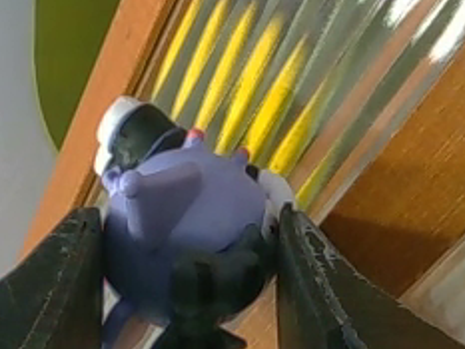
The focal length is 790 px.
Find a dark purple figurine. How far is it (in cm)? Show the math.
Location: (190, 222)
Edge pixels: (105, 224), (268, 278)
Size in pixels = sqrt((268 - 105)**2 + (278 - 224)**2) = 172 px
Real size ~ 2.9 cm
Distance from the camera = focal length * real size / size in pixels = 790 * 2.9 / 172 = 13.3 cm
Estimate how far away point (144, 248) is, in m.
0.131
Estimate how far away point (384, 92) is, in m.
0.139
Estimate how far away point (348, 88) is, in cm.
14.6
